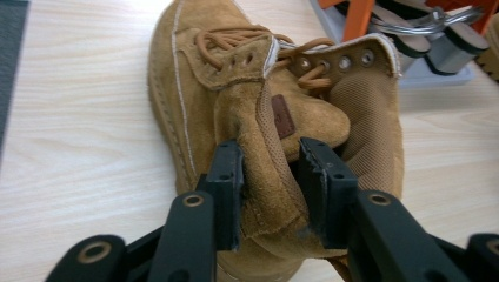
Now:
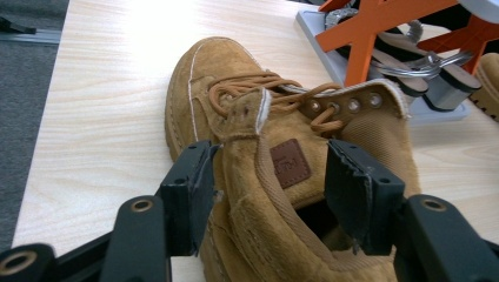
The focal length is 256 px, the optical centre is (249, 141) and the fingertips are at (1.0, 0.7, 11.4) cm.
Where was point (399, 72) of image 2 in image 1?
[400, 29]
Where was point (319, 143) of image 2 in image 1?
[306, 100]
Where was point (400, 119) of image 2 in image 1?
[391, 77]
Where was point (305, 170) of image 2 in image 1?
[289, 127]
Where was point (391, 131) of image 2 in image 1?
[380, 90]
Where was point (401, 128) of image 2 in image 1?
[391, 87]
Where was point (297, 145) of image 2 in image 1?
[283, 101]
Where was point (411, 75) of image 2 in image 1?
[412, 33]
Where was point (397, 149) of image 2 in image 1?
[384, 109]
